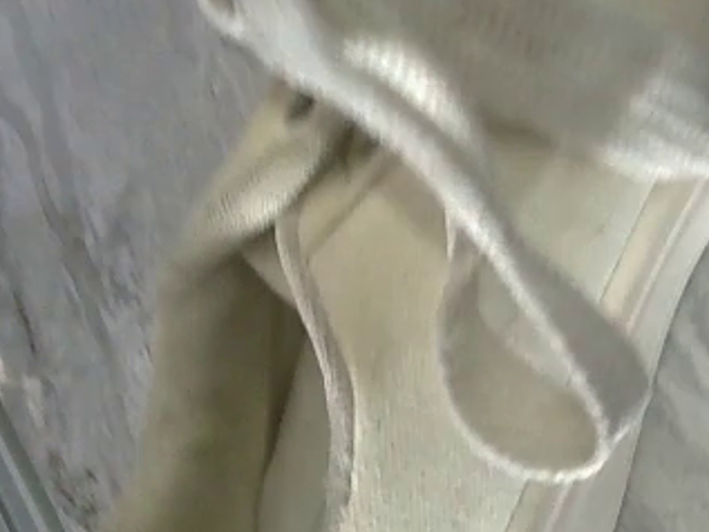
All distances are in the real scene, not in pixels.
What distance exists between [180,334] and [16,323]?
204 mm

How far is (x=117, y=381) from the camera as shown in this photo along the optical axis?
0.292m

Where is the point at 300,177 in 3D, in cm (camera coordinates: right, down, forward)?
(-0.8, -1.3, 12.9)

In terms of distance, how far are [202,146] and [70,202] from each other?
7.1 centimetres

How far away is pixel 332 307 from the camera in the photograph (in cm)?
12.4

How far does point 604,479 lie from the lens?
162 millimetres

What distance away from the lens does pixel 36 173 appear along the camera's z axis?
335 mm

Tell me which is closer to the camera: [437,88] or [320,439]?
[437,88]

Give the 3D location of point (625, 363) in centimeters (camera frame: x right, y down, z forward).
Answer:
(3.2, 1.1, 10.0)

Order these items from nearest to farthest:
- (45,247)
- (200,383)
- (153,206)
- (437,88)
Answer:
1. (437,88)
2. (200,383)
3. (153,206)
4. (45,247)

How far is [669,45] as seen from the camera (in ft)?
0.402

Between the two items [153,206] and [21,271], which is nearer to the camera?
[153,206]

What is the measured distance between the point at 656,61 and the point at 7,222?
28.4 cm

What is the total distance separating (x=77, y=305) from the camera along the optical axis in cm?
31.0

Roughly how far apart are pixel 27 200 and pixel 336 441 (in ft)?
0.813

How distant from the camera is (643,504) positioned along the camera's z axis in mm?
172

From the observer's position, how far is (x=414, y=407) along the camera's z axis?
12.5 cm

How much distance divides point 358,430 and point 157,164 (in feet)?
0.604

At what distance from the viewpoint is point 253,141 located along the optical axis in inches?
5.43

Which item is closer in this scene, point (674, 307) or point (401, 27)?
point (401, 27)

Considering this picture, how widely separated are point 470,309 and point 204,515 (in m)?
0.071

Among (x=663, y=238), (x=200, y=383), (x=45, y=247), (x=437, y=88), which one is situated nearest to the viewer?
(x=437, y=88)

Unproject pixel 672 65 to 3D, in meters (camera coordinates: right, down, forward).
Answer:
(0.046, -0.029, 0.123)
